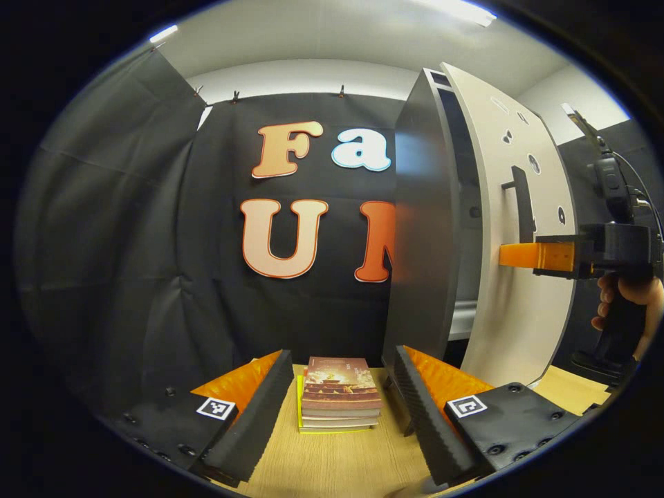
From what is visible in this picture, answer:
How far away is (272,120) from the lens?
78.2cm

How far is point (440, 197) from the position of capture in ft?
1.072

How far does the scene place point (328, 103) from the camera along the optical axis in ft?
2.625

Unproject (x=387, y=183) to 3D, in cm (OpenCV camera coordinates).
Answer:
(19.6, -26.7, 75.4)

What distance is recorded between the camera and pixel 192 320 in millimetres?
689

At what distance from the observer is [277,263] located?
0.740 meters

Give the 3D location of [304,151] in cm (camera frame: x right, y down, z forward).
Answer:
(-10.8, -41.8, 76.8)

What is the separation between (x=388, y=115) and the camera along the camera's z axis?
80.5 cm

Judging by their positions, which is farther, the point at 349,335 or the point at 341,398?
the point at 349,335

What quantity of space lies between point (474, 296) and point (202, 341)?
99.0 centimetres

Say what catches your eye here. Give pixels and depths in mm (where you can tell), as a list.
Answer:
- dark cabinet [422,229]: 404 mm
- wooden tabletop [343,464]
- handle [524,203]

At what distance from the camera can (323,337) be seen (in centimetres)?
73.4

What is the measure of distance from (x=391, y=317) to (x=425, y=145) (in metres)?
0.495

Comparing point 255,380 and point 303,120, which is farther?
point 303,120

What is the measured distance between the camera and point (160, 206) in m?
0.609

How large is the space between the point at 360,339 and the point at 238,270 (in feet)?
1.696

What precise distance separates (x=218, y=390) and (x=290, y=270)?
0.662 meters

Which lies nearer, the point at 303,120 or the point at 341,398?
the point at 341,398
